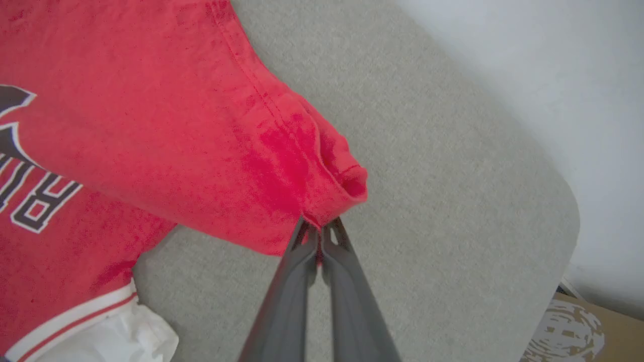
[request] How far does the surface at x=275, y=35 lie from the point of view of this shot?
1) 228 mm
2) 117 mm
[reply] 1
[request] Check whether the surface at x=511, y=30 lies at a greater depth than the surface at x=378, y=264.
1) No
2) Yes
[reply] 2
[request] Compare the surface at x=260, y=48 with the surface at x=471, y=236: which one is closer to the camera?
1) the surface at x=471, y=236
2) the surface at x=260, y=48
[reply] 2
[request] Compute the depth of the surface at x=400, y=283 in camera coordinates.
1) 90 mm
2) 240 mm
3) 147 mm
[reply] 2
